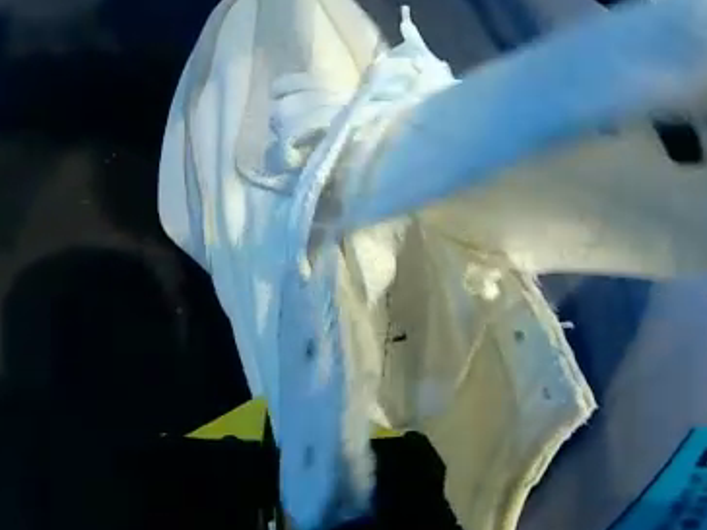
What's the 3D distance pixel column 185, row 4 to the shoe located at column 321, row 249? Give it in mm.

Approximately 177 millimeters.

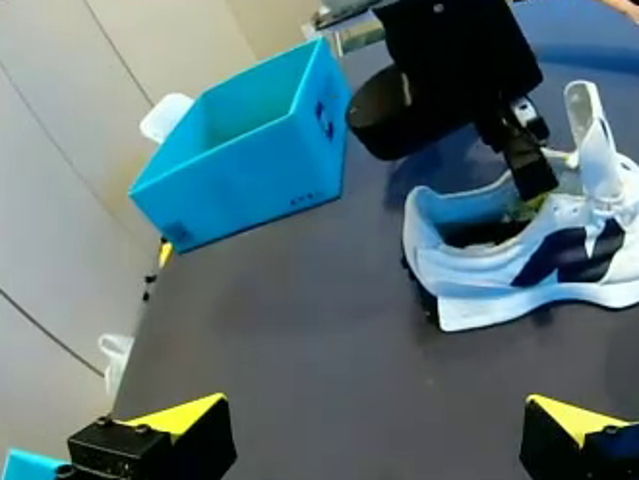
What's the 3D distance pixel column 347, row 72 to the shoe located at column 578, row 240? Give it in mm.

Approximately 790 millimeters.

